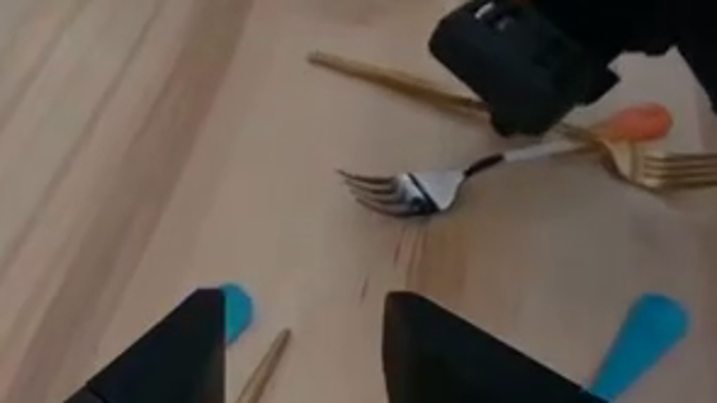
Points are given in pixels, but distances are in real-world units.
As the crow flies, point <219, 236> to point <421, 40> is 180 millimeters.
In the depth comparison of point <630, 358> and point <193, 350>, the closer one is point <193, 350>.
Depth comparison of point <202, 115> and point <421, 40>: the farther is point <421, 40>.
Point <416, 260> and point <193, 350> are 269 millimeters apart.
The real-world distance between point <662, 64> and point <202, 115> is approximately 266 millimeters.
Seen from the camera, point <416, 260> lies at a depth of 347 millimeters.
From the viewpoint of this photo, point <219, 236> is 333 millimeters away.
